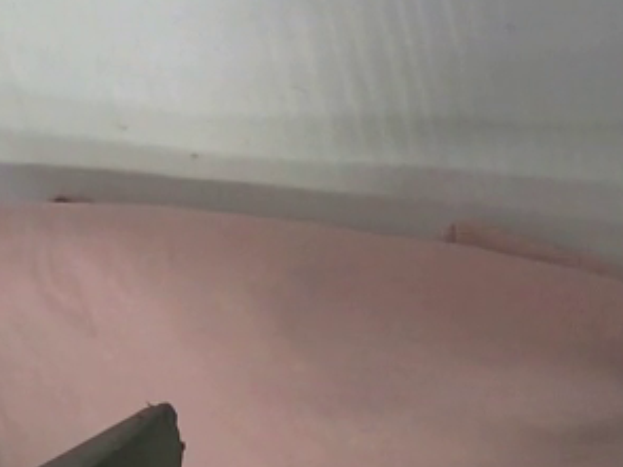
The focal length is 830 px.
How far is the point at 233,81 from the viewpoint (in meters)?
0.209

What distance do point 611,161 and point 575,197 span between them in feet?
0.035

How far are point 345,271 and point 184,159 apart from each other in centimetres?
7.4

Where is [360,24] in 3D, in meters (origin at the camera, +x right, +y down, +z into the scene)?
(0.011, -0.044, 0.183)

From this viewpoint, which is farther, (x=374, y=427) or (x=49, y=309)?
(x=49, y=309)

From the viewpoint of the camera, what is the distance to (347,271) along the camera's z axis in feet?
0.567

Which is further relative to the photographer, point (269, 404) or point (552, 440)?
point (269, 404)

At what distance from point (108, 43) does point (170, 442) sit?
4.81 inches

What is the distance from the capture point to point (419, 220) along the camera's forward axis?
19.1 centimetres

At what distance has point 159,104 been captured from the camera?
227 millimetres

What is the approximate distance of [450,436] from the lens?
6.87 inches

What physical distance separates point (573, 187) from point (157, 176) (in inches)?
4.71

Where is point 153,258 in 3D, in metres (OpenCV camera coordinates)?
(-0.036, 0.006, 0.198)

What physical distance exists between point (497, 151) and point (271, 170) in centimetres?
6.2

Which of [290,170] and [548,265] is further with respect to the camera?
[290,170]

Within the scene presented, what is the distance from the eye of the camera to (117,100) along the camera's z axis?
236mm

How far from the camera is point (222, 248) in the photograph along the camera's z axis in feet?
0.622

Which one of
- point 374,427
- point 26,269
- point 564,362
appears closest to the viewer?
point 564,362

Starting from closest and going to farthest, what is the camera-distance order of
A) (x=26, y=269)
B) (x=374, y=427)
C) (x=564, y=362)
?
(x=564, y=362)
(x=374, y=427)
(x=26, y=269)

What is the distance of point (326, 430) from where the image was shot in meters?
0.195

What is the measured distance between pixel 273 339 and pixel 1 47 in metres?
0.129

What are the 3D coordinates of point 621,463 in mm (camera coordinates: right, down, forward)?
(62, 46, 156)

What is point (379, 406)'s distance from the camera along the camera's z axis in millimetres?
181
